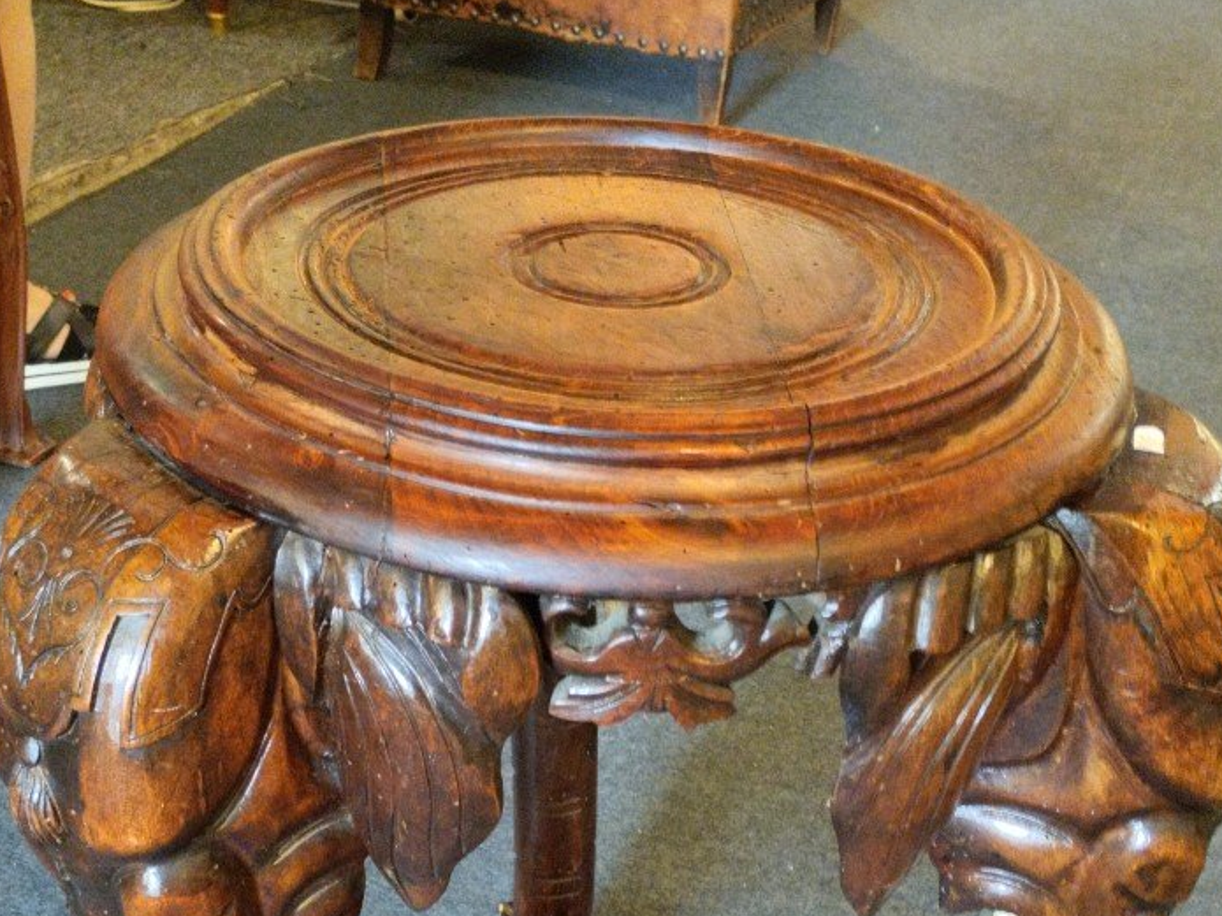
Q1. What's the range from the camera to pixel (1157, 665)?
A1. 1.23 meters

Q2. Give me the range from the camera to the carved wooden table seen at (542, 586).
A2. 1.17 meters

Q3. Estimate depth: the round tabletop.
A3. 1.24 meters

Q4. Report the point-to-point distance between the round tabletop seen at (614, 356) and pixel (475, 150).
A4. 0.23 meters

